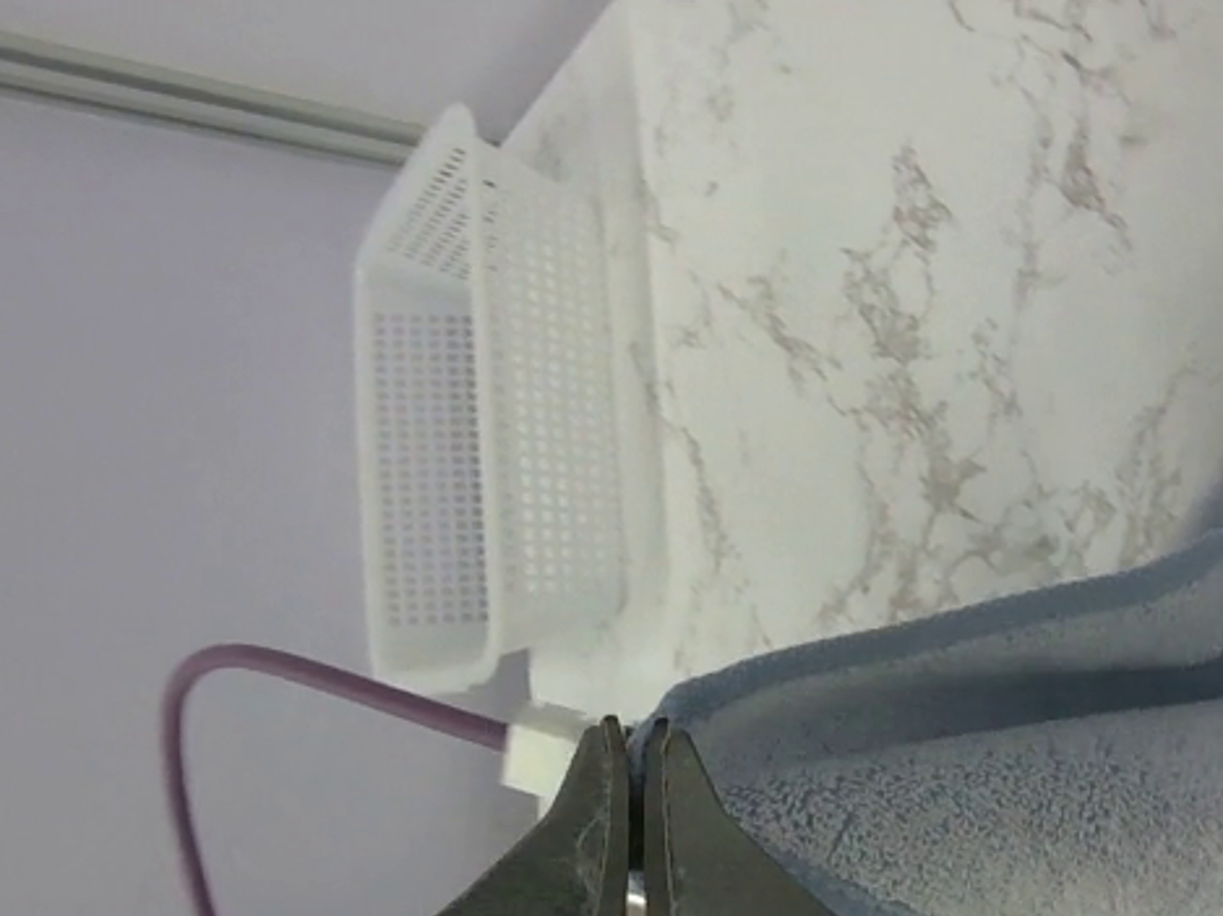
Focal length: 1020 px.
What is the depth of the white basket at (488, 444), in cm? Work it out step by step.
True size ≈ 30.9 cm
Edge pixels: (473, 123), (498, 660)
Size in the image = sqrt((498 - 473)^2 + (660 - 123)^2) = 538 px
Distance from the camera = focal length * true size / size in the image = 1020 * 30.9 / 538 = 58.6 cm
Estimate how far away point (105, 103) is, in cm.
71.6
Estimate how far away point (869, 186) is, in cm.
45.1
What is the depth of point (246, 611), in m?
0.751
